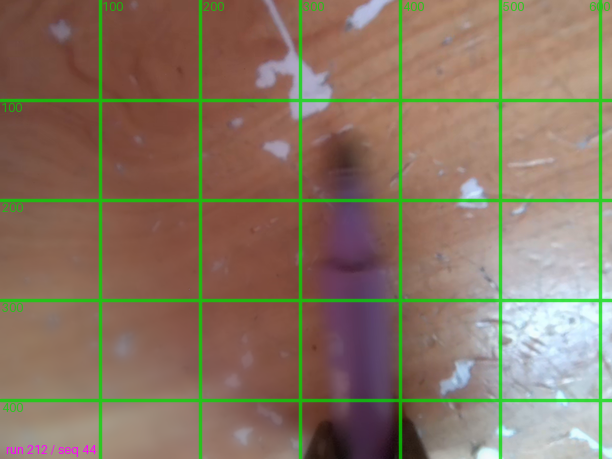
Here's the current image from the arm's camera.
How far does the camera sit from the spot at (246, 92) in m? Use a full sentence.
As far as I can tell, the spot at (246, 92) is 0.083 metres from the camera.
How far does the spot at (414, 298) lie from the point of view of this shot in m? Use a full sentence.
In camera coordinates, the spot at (414, 298) has a depth of 0.083 metres.
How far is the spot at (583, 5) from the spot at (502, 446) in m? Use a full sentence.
The straight-line distance between the spot at (583, 5) and the spot at (502, 446) is 0.100 metres.
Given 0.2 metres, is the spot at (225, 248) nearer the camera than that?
yes
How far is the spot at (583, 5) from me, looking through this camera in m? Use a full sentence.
The distance from the camera to the spot at (583, 5) is 0.062 metres.
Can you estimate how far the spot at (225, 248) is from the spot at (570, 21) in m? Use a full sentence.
The direct distance between the spot at (570, 21) and the spot at (225, 248) works out to 0.090 metres.
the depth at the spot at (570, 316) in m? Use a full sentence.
The spot at (570, 316) is at a depth of 0.074 metres.
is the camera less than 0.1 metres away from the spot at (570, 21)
yes
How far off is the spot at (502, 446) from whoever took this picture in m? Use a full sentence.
The estimated depth of the spot at (502, 446) from the camera is 0.085 metres.
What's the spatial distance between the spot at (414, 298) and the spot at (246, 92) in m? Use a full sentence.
A straight line from the spot at (414, 298) to the spot at (246, 92) would be 0.060 metres long.
